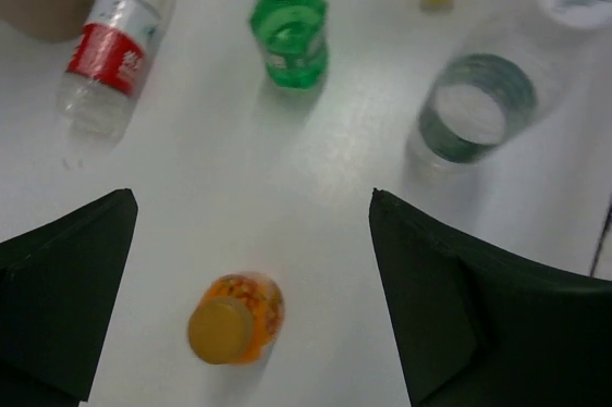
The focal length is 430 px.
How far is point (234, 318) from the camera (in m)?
0.27
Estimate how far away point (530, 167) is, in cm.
36.4
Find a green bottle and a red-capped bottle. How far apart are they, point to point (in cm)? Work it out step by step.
Green bottle: at (289, 17), depth ≈ 30.3 cm
Red-capped bottle: at (126, 23), depth ≈ 40.1 cm
Difference in the image plane ≈ 15.0 cm
Depth difference = 40.1 - 30.3 = 9.8 cm
Distance = √(difference in the image plane² + depth difference²) = √(15.0² + 9.8²) = 17.9 cm
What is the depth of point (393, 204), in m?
0.13
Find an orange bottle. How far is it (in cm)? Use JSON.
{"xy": [235, 322], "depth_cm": 26.4}
